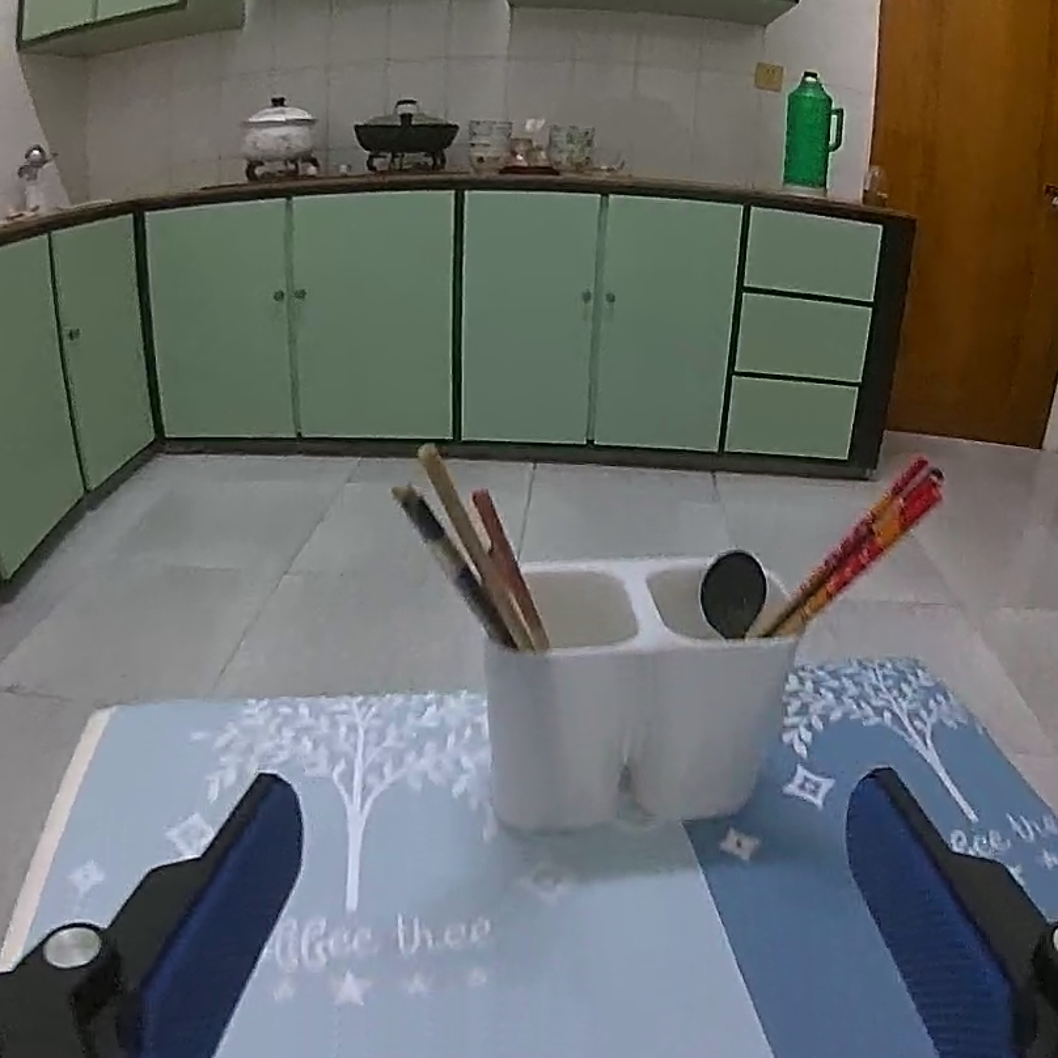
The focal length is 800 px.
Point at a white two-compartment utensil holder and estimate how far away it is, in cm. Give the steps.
Position in the image: (640, 718)
Edges: (488, 700), (783, 683)
Size in pixels = √((783 − 488)² + (700 − 683)²) = 295 px
Real size ≈ 13.9 cm
Depth = focal length × real size / size in pixels = 800 × 13.9 / 295 = 37.7 cm
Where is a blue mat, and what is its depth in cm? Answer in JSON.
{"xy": [575, 1046], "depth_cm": 28.8}
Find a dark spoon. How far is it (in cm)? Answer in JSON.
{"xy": [732, 593], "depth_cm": 40.1}
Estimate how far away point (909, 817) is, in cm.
9.7
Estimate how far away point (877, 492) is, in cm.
213.7
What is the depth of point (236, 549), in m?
1.698
